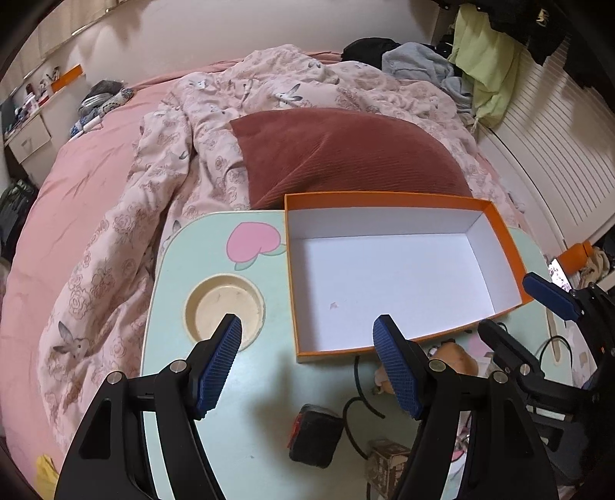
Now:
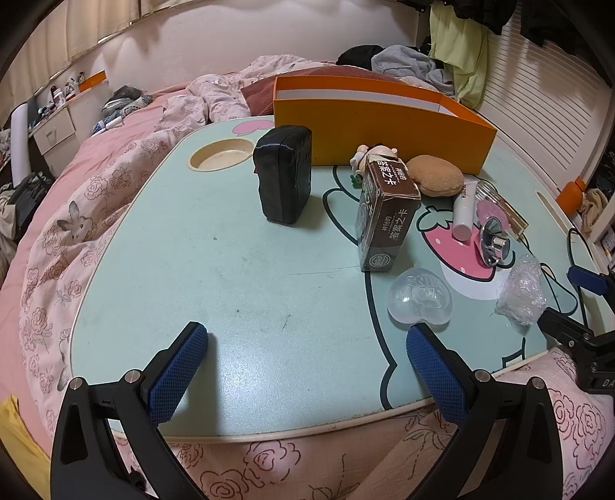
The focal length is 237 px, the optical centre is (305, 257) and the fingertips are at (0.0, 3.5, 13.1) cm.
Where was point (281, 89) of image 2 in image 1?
[292, 208]
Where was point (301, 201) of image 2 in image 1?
[334, 440]
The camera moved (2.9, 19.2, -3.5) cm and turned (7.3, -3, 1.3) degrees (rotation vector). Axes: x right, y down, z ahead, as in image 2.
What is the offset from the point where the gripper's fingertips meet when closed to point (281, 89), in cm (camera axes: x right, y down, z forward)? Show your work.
Match in image 1: (292, 208)
Lens distortion: too large to triangulate
Depth by eye ≈ 23.6 cm
Right of the camera ≈ -3.0 cm
Down from the camera ≈ -20.7 cm
Offset = (right, down, depth) - fingertips = (-3.0, -20.7, 23.6) - (0.0, 3.5, 13.1) = (-3.0, -24.2, 10.5) cm
Between the fingers? no
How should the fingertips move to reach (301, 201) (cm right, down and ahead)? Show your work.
Match in image 1: (334, 440)
Lens distortion: too large to triangulate
Depth by eye ≈ 15.7 cm
Right of the camera = (x - centre x) * depth / focal length = (301 - 305) * 15.7 / 237 = -0.3 cm
Down from the camera = (y - centre y) * depth / focal length = (201 - 257) * 15.7 / 237 = -3.7 cm
Offset = (right, down, depth) - fingertips = (-0.3, -3.7, 15.7) - (0.0, 3.5, 13.1) = (-0.3, -7.2, 2.6) cm
Between the fingers? no
